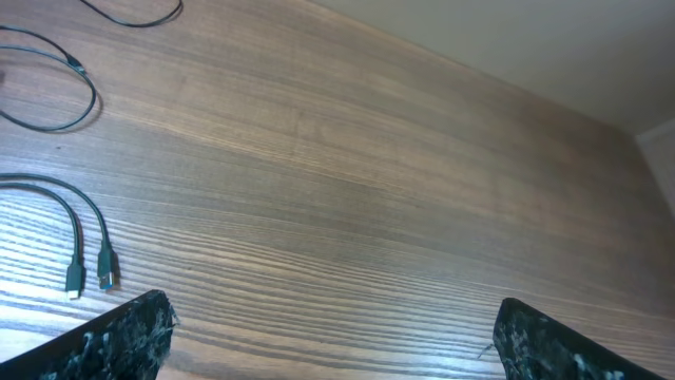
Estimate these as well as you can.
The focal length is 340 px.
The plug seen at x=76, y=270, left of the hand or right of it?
left

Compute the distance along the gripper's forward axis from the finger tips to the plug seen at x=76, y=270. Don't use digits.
seven inches

